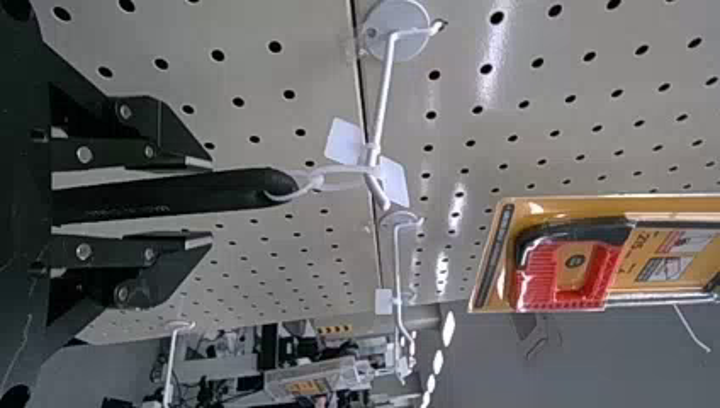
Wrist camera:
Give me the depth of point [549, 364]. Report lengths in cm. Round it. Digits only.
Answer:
224
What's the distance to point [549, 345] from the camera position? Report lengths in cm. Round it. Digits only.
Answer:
228
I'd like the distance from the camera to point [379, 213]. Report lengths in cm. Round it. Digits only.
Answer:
31
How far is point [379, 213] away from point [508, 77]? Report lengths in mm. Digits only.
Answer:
148
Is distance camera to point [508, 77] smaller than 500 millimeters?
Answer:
Yes.
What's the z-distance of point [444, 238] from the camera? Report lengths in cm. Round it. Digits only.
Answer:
35
